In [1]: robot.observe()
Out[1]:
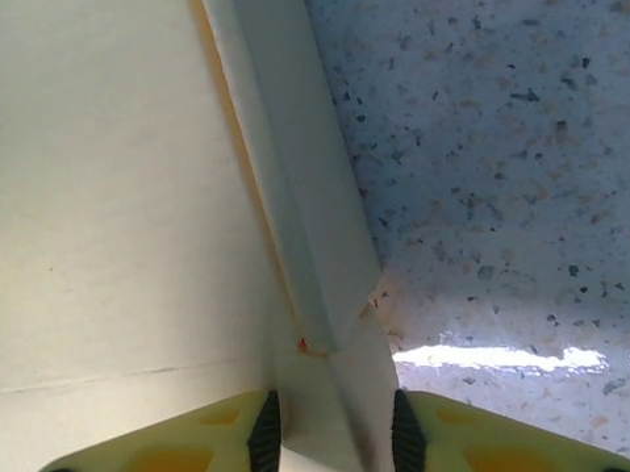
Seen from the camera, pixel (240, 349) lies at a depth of 99 mm.
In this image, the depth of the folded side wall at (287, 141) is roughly 91 mm.
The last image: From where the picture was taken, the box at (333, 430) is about 99 mm away.
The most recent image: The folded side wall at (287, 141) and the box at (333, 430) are 55 mm apart.
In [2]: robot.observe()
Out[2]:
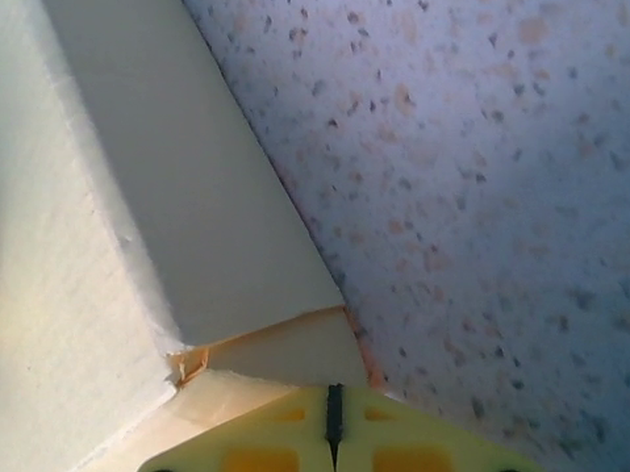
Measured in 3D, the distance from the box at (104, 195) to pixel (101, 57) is 31 mm.
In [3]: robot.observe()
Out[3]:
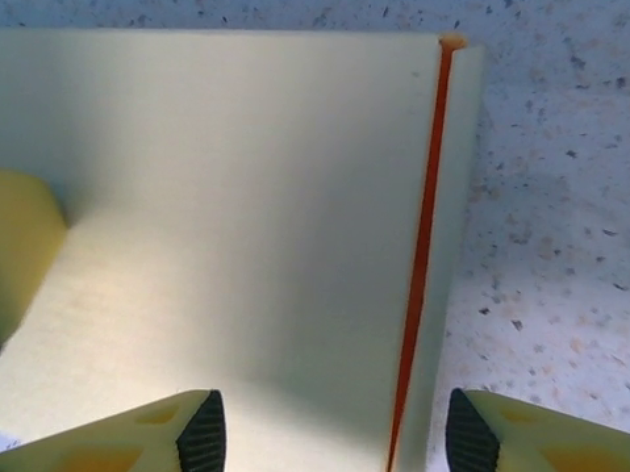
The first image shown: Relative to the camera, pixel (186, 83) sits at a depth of 87 mm.
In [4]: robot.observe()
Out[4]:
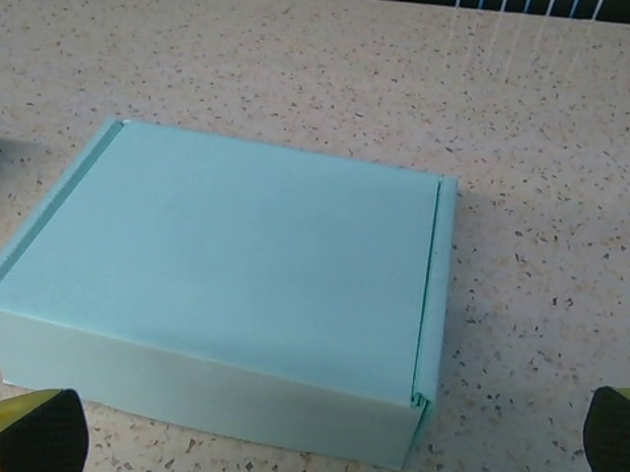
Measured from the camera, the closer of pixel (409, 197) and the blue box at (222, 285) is the blue box at (222, 285).
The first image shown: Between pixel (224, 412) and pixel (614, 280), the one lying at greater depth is pixel (614, 280).
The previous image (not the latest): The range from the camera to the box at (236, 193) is 109 mm.
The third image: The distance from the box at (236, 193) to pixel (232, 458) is 56 mm.
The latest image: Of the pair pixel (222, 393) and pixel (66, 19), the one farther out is pixel (66, 19).
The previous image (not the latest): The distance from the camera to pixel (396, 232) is 99 mm.
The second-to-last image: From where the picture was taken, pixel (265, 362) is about 108 mm away.
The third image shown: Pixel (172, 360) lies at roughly 115 mm from the camera.
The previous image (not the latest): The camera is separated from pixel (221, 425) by 93 mm.
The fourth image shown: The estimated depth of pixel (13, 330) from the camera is 172 mm.
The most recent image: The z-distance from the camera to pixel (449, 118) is 306 mm.
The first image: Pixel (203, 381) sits 105 mm from the camera.
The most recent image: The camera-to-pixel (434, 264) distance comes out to 180 mm.
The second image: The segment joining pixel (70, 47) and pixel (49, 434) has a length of 77 mm.
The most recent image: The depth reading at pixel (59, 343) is 169 mm.
